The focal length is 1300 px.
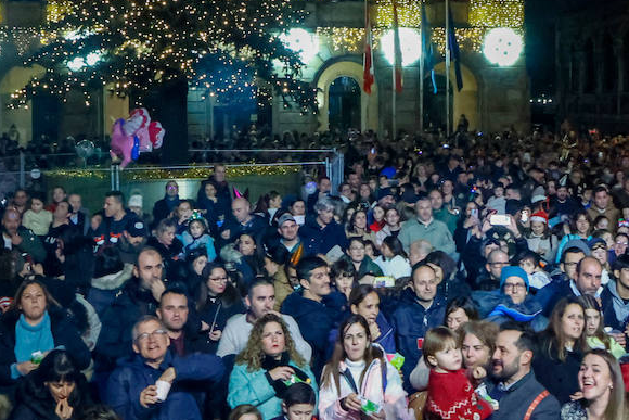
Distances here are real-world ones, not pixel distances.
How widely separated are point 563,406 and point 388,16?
40.4 m

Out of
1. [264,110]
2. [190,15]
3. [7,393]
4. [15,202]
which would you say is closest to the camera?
[7,393]

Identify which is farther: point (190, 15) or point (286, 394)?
point (190, 15)

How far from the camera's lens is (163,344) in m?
7.32

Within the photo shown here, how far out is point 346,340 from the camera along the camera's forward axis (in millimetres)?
7446

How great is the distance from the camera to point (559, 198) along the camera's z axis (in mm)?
18048

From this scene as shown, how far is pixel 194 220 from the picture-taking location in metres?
13.7

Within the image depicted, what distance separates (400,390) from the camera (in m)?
7.45

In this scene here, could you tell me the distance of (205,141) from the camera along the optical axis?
3789 cm

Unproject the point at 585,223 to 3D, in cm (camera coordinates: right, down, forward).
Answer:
(281, 13, 1339)

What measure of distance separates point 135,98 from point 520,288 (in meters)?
23.0

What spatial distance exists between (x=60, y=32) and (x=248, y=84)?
15.5 feet

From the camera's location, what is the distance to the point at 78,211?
17.2m

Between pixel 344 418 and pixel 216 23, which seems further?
pixel 216 23

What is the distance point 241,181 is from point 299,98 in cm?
446

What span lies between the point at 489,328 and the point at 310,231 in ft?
22.3

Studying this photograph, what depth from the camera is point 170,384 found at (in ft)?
23.9

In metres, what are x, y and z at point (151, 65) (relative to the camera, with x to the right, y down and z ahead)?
(-3.68, -3.26, 30.31)

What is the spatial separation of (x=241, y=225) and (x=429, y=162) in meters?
11.1

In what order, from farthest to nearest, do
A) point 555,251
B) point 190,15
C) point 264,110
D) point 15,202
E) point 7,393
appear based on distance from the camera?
point 264,110, point 190,15, point 15,202, point 555,251, point 7,393

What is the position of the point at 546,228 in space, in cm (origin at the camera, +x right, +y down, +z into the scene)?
(244, 19, 1361)

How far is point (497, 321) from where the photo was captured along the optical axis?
7195 mm

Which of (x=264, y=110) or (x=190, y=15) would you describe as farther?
(x=264, y=110)
